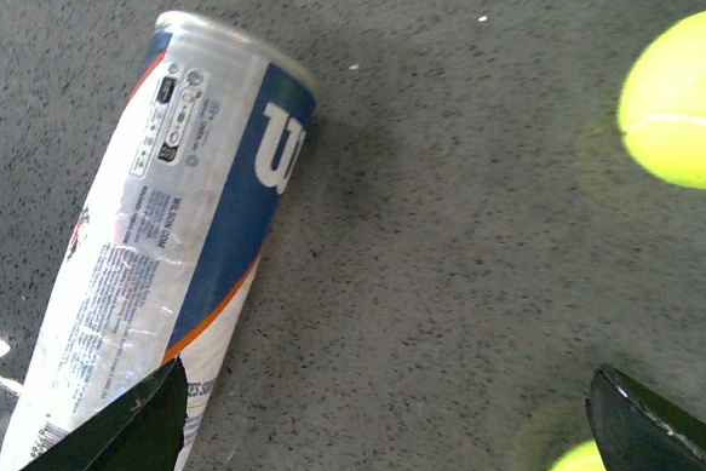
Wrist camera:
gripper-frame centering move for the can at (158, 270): Left by 7.9 cm / down by 2.5 cm.
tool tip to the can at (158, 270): 11.9 cm.
